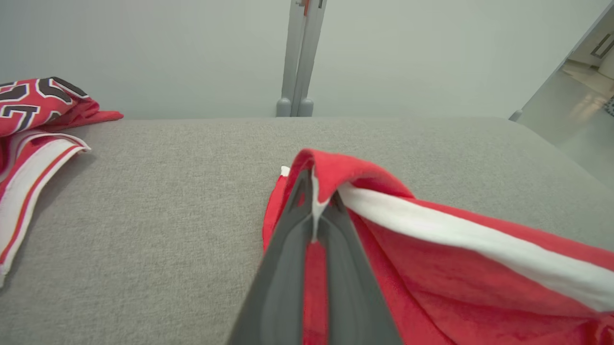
distance from camera to the point at (530,98): 91.3 centimetres.
nearer to lens (the point at (388,125) / the point at (73,127)): The point at (73,127).
the point at (109,19) depth beyond the point at (73,223): 23.7 centimetres.
Distance (the point at (109,19), the point at (73,127)): 28.2 centimetres.
the point at (95,61) depth from viewpoint: 46.3 centimetres.
the point at (131,47) depth value: 46.5 centimetres.
measured distance the point at (530,98) to the point at (131,47): 134.2 centimetres.
